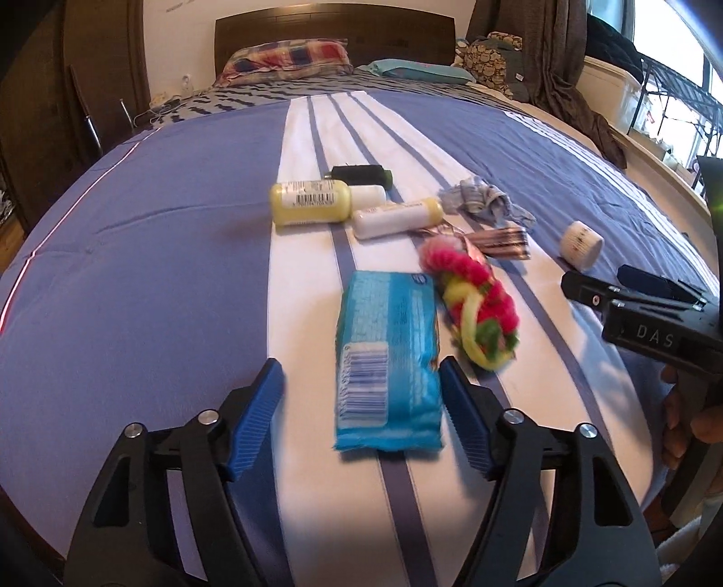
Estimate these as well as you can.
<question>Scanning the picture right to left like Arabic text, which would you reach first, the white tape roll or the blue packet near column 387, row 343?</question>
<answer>the white tape roll</answer>
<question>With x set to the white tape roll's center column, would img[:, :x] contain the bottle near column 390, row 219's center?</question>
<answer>yes</answer>
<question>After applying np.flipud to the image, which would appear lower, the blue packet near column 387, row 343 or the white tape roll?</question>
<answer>the white tape roll</answer>
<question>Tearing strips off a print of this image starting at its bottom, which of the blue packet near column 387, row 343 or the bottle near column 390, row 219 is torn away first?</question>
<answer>the blue packet</answer>
